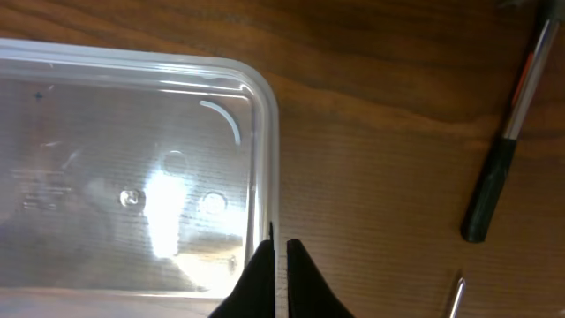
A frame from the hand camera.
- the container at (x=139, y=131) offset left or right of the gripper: Left 10 centimeters
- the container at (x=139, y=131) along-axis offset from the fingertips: 12 centimeters
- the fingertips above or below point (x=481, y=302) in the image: Above
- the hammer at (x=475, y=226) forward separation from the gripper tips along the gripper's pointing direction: 10 centimeters
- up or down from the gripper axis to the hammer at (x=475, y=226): Down
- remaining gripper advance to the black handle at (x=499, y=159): 12 centimeters
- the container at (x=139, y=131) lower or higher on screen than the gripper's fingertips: Higher
